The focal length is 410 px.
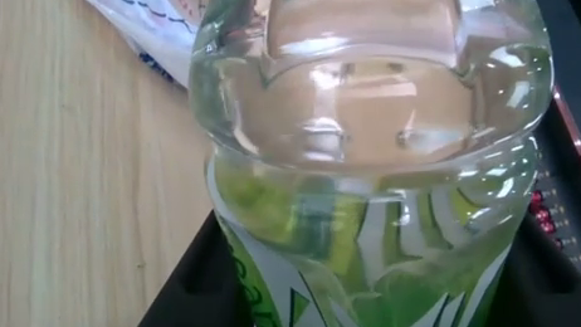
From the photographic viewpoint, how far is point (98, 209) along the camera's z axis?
0.216 metres

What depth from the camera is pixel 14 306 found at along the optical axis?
0.164 m

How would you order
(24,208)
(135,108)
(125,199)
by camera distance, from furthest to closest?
1. (135,108)
2. (125,199)
3. (24,208)

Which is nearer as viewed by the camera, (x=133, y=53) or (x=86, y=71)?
(x=86, y=71)

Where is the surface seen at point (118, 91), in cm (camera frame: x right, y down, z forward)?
(-10.2, -4.3, 26.1)

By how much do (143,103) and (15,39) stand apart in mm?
79

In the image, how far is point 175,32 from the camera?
0.274 meters

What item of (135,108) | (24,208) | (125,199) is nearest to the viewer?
(24,208)

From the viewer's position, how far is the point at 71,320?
0.592 ft

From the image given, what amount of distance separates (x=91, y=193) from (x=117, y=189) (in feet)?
0.059

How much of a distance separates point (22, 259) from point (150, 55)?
0.161 m

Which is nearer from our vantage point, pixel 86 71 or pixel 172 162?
pixel 86 71

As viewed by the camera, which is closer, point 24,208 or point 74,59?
point 24,208

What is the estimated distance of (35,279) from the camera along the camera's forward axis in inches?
6.87

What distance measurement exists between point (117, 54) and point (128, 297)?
15.0 centimetres

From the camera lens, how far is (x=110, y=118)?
0.246m

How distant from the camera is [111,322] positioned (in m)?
0.196

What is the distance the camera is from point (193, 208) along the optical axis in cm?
28.5

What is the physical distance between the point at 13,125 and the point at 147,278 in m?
0.096

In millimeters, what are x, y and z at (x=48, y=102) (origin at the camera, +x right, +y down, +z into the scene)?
(-116, -29, 213)

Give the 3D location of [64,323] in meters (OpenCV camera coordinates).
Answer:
(-0.093, 0.067, 0.178)

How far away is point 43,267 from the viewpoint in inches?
7.08

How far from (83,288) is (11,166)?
0.197 feet
